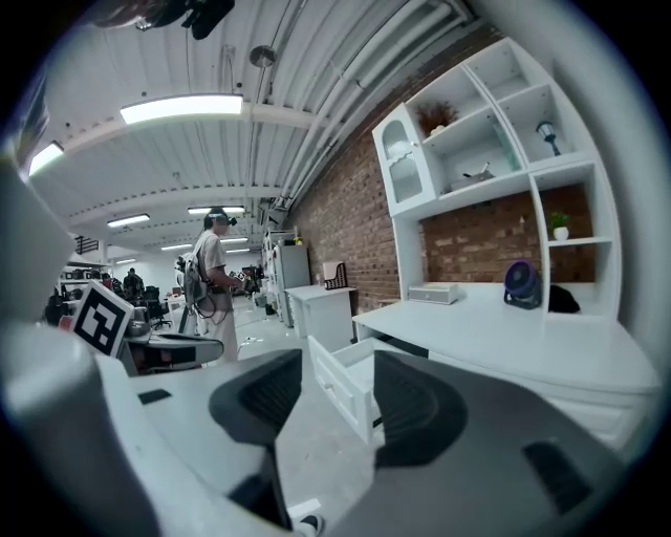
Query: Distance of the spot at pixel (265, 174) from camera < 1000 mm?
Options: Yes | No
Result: No
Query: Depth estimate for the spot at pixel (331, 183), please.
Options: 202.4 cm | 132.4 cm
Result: 202.4 cm
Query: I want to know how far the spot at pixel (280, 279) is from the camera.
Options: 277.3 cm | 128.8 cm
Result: 277.3 cm
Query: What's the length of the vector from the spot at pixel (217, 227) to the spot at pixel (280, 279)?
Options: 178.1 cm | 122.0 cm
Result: 178.1 cm
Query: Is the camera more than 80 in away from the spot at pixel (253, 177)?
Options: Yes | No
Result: Yes
